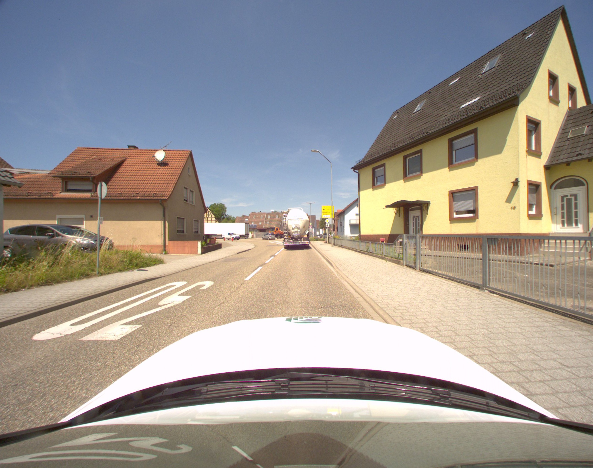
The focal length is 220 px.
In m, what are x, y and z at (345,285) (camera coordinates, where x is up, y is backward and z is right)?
(-1.50, -6.40, 1.30)

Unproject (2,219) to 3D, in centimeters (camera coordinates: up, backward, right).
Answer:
(40, -657, -882)

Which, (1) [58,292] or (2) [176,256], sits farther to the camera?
(2) [176,256]

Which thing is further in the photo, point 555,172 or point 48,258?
point 555,172

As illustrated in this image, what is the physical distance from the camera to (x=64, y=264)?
7.24m

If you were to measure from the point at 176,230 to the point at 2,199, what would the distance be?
11.4 metres

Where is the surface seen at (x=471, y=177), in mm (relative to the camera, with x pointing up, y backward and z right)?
(2736, -11094, 8554)

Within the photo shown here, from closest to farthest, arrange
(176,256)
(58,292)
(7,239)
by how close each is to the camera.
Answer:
(58,292), (7,239), (176,256)

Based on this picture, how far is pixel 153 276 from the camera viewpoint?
26.2 ft

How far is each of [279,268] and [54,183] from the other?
19051 millimetres

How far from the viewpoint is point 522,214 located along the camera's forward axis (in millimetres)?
9555

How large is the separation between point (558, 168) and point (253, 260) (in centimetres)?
1575

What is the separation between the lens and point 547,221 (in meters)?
10.5

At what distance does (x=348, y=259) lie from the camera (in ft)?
37.9

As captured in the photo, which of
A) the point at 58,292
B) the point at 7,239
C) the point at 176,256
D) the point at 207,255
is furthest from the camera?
the point at 207,255

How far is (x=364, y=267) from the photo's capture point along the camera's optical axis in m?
8.92

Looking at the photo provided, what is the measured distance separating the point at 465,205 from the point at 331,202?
461 inches

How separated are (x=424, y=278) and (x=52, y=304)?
9044mm

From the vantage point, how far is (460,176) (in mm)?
11577

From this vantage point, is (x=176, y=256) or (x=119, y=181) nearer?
(x=176, y=256)

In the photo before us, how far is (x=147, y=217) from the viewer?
1611cm

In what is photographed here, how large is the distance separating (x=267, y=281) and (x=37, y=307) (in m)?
5.01

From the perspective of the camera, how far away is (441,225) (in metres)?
12.5
